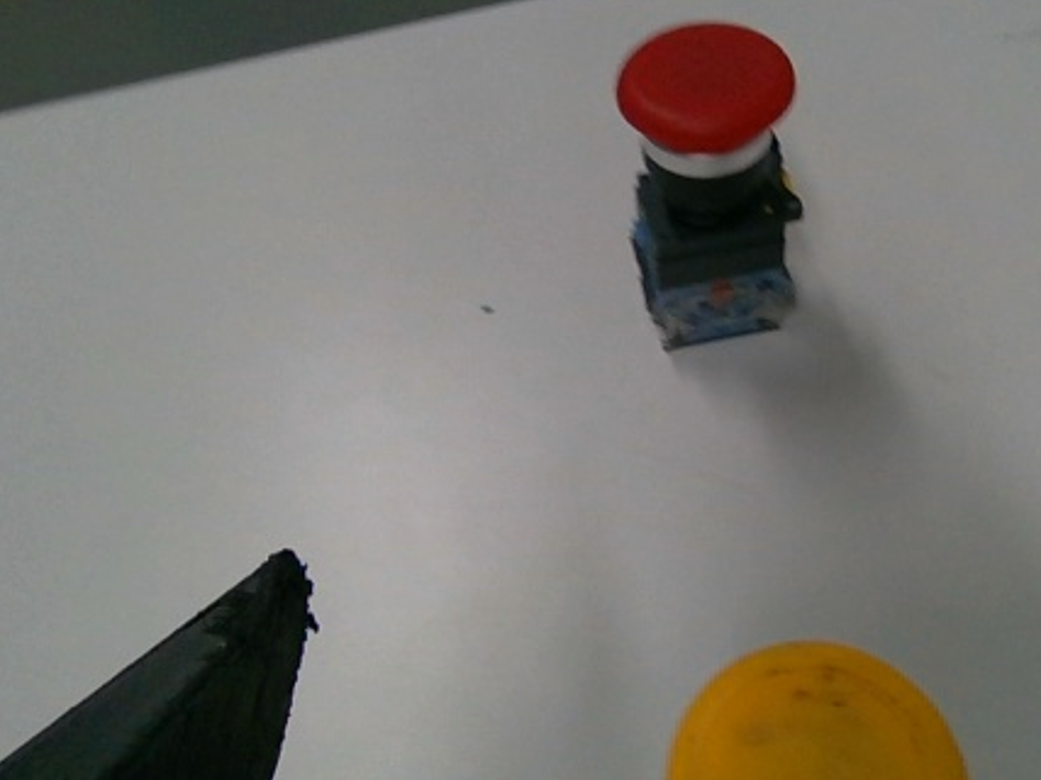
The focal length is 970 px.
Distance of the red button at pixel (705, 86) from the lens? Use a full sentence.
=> The camera sees the red button at pixel (705, 86) at a depth of 19.8 cm.
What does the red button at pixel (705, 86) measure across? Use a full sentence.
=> To fit around the red button at pixel (705, 86), the fingers should spread 3.6 cm.
